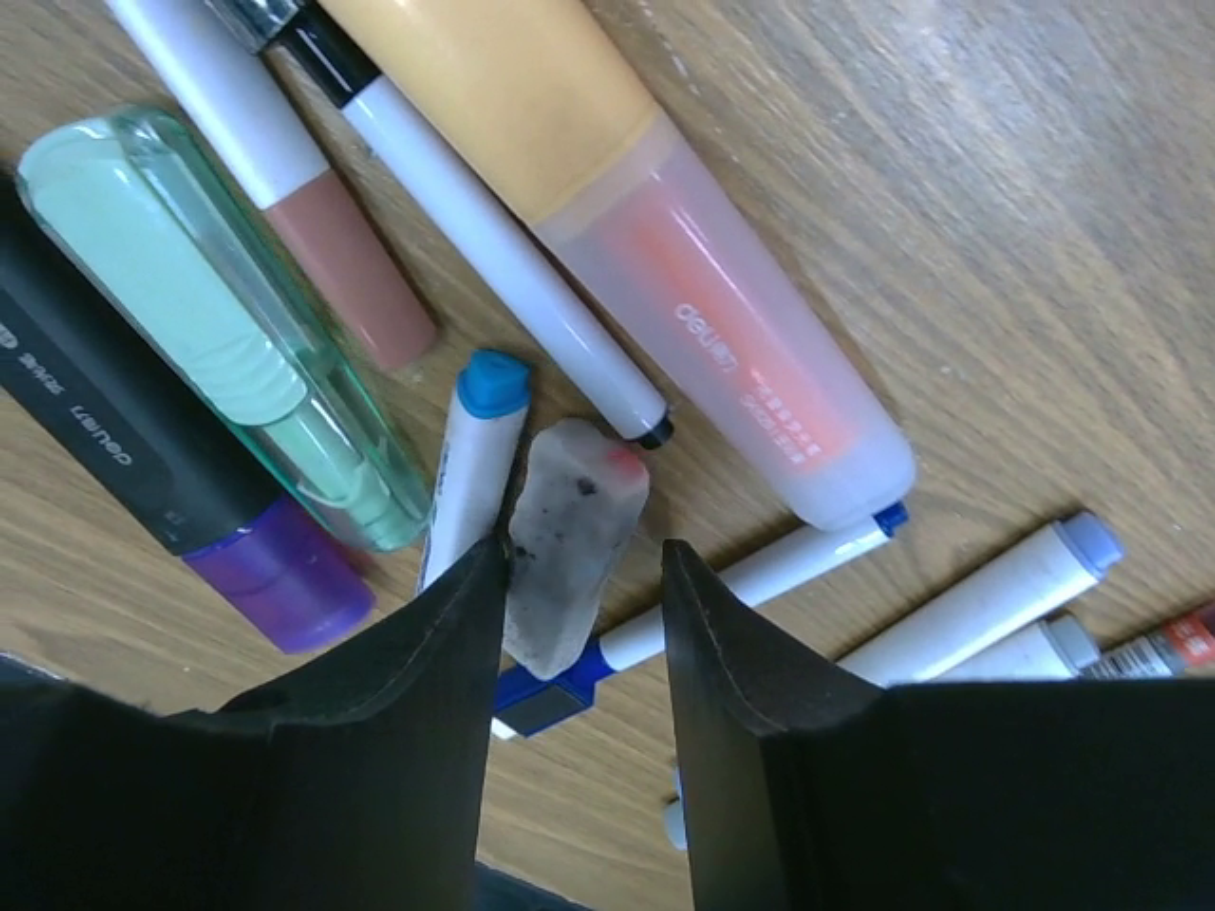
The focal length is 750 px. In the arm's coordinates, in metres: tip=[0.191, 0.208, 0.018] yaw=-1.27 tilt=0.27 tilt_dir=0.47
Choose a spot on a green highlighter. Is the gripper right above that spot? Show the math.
Green highlighter: pixel (124, 188)
Spot straight below the gripper: (582, 557)
Error right in the picture: about -0.061 m
Error up in the picture: about 0.073 m
Picture right, in the arm's axes = (cos(yaw), sin(yaw)) = (cos(-1.27), sin(-1.27)) = (0.296, -0.955)
Picture up, in the arm's axes = (-sin(yaw), cos(yaw)) = (0.955, 0.296)
Move = error right * picture right + error up * picture up = -0.061 * (0.296, -0.955) + 0.073 * (0.955, 0.296) = (0.052, 0.080) m
Target = tip + move = (0.191, 0.208) + (0.052, 0.080) = (0.243, 0.288) m
Length of the move = sqrt(0.052^2 + 0.080^2) = 0.095 m
Lined up (within 0.02 m)? 0.095 >= 0.02, so no
